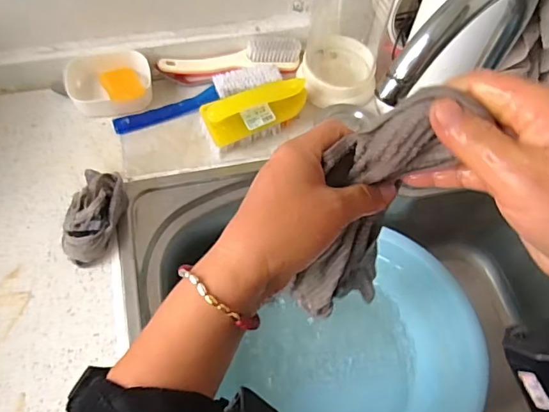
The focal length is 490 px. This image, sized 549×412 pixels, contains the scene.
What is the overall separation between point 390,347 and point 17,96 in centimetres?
61.4

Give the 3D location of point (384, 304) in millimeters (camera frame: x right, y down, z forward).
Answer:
(155, 138, 689)

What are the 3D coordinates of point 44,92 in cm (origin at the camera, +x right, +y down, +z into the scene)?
(-31.5, -15.6, 66.9)

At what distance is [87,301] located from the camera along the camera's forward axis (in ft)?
1.764

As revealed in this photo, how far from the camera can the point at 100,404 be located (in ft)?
0.815

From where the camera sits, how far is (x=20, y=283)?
537mm

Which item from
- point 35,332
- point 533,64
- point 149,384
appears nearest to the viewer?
point 149,384

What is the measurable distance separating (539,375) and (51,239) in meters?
0.500

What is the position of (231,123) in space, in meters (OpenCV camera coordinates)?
(-0.054, -0.103, 0.608)

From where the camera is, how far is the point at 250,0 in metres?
0.653

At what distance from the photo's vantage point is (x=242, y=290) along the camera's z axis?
0.849 feet

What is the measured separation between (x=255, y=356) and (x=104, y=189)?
0.292 meters

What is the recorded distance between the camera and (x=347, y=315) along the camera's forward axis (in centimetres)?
68.0

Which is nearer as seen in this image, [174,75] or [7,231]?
[7,231]

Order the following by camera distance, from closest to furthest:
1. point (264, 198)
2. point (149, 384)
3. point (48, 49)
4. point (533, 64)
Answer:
point (149, 384) < point (264, 198) < point (533, 64) < point (48, 49)

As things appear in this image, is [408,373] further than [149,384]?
Yes

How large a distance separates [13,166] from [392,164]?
51.3 cm

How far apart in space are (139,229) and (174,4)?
0.295m

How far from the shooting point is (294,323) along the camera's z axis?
67.8cm

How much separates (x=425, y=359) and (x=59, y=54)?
2.064ft

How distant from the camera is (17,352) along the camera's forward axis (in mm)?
503

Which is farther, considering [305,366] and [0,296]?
[305,366]

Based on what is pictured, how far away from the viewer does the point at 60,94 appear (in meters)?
0.663
